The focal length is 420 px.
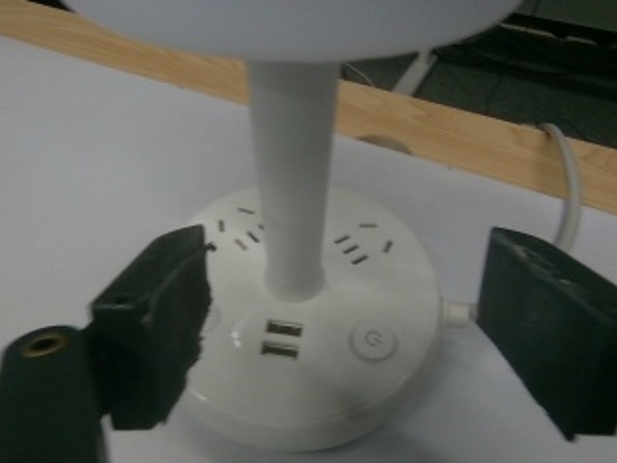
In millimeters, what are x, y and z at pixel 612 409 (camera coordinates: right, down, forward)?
(50, 30, 70)

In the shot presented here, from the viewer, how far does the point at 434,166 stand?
26.4 cm

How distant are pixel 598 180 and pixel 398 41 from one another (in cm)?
29.6

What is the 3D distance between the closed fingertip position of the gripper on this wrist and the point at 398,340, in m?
0.059

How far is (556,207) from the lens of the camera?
242 millimetres

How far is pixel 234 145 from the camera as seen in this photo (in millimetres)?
271

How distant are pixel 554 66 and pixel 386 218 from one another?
2.008m

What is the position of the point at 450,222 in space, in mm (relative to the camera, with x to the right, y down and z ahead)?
(78, -5, 233)

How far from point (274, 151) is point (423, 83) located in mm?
1717

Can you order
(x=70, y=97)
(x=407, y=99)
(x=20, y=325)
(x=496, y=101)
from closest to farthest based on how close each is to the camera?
1. (x=20, y=325)
2. (x=70, y=97)
3. (x=407, y=99)
4. (x=496, y=101)

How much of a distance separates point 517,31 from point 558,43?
0.545 feet

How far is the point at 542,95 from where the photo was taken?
1.639 meters

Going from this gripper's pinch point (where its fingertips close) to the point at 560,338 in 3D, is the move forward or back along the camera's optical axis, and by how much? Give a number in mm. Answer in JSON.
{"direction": "back", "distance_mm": 39}

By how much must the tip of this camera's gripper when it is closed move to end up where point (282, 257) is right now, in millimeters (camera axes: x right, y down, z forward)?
(-16, 3, 35)

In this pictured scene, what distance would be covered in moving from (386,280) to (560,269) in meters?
0.094

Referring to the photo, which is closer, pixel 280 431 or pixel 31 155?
pixel 280 431

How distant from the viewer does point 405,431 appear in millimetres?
161

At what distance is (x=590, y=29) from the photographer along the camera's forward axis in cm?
158.0

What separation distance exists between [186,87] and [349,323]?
244mm

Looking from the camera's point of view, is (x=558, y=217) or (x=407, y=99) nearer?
(x=558, y=217)

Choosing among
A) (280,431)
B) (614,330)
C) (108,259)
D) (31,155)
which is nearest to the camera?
(614,330)

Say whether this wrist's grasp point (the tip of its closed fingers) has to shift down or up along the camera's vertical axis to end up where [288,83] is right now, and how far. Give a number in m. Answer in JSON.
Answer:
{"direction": "up", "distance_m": 0.041}

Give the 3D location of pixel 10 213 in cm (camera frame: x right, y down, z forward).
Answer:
(-16.5, -1.0, 22.8)

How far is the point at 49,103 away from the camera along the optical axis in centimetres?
29.6

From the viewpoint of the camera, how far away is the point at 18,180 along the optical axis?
9.61 inches

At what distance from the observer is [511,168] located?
297mm

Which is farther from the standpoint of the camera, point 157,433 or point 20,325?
point 20,325
